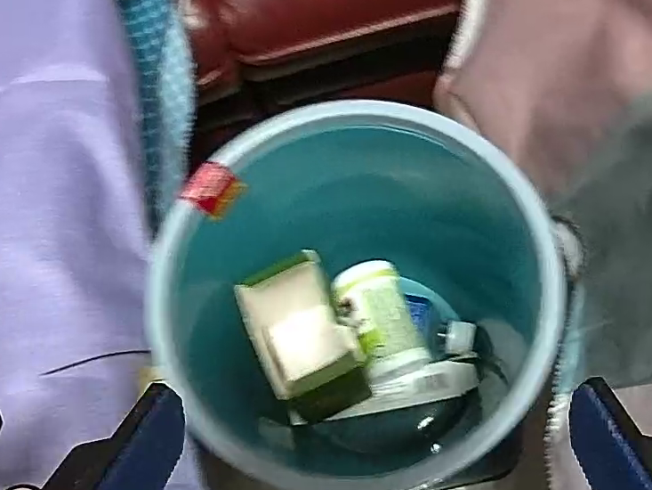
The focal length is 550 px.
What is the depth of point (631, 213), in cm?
28.8
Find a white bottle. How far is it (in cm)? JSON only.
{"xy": [381, 316], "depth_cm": 42.9}
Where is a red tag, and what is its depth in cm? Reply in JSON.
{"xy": [208, 190], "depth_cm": 32.4}
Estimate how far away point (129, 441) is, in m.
0.087
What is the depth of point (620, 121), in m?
0.240
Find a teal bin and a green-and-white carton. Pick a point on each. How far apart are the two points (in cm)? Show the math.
Teal bin: at (360, 169), depth ≈ 37.4 cm
Green-and-white carton: at (301, 334), depth ≈ 37.0 cm
Gap across the image ≈ 12.0 cm
Depth gap = 37.4 - 37.0 = 0.4 cm
Distance = √(gap across the image² + depth gap²) = √(12.0² + 0.4²) = 12.0 cm
